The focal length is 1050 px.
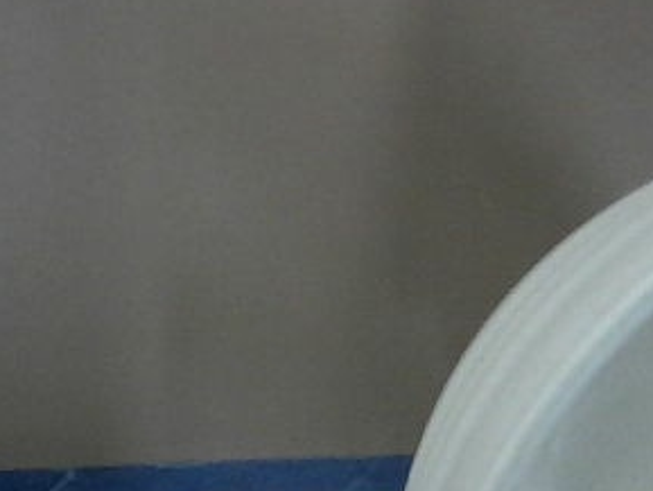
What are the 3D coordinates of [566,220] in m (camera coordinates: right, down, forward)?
(0.050, -0.005, 0.219)

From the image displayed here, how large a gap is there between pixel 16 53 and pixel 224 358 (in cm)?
7.1

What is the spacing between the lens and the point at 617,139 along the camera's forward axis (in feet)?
0.71

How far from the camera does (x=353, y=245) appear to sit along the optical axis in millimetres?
211

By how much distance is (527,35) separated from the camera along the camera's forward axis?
8.28 inches

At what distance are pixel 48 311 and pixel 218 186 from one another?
0.133 ft

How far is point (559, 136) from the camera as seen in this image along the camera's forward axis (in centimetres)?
21.5

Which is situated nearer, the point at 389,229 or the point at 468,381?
the point at 468,381

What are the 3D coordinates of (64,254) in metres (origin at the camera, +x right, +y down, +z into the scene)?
(-0.050, 0.002, 0.200)

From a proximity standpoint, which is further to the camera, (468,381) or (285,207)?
(285,207)

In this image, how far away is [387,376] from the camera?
0.713ft

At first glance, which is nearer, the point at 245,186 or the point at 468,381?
the point at 468,381

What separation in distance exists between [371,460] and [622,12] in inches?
4.15

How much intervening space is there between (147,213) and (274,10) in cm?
4.6

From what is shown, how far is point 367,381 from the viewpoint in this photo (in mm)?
217

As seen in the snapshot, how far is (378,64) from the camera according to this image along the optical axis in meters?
0.20

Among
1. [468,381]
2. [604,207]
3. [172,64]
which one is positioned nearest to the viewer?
[468,381]

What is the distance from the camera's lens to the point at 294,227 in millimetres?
208

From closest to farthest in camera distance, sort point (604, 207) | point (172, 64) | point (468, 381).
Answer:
point (468, 381)
point (172, 64)
point (604, 207)

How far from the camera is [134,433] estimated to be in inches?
8.22

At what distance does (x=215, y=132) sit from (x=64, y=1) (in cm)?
3.7

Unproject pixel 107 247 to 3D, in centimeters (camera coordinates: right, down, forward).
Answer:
(-4.2, 0.0, 20.1)

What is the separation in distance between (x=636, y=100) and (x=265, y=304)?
87 millimetres
